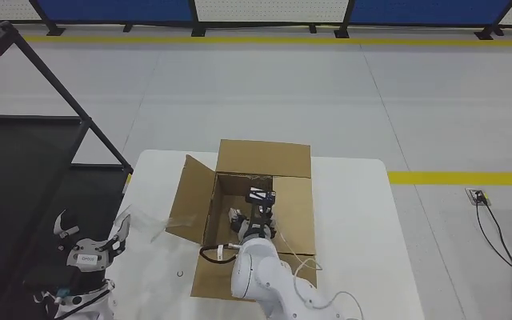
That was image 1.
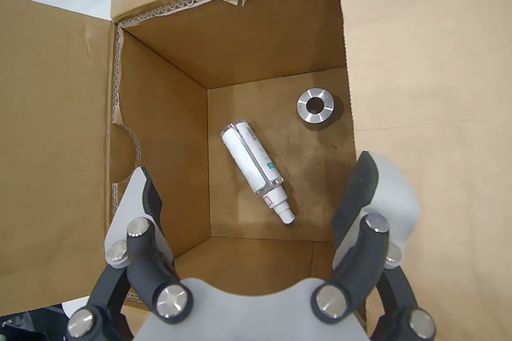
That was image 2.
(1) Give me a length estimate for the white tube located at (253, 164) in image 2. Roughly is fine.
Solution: 141 millimetres
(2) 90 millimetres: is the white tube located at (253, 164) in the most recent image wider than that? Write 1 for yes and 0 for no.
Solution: 0
